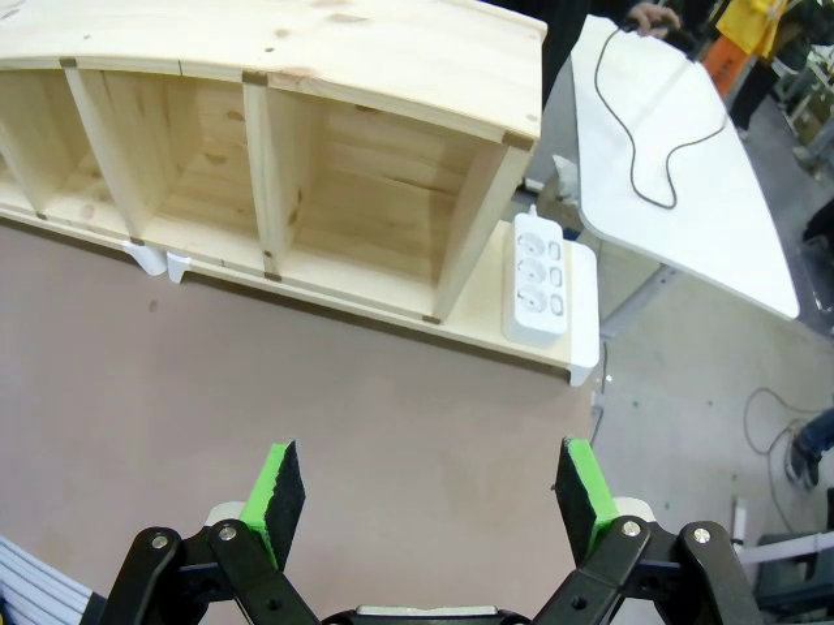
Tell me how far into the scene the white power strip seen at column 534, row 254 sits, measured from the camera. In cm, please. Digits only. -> 57.9
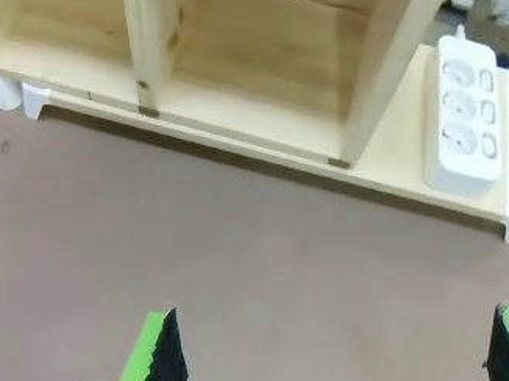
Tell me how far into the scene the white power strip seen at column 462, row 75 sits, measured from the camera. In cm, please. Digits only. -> 58.7
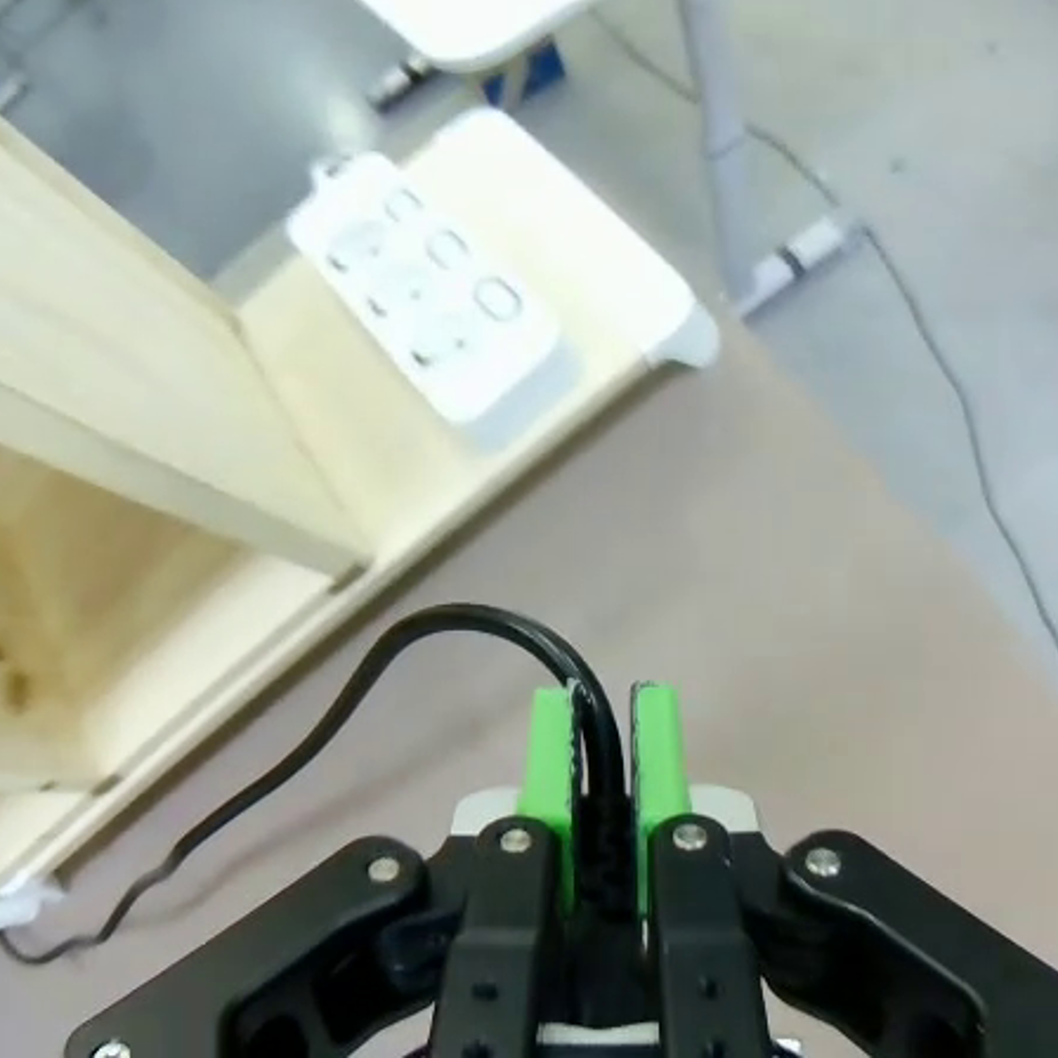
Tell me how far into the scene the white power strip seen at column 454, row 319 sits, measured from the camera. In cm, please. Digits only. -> 39.3
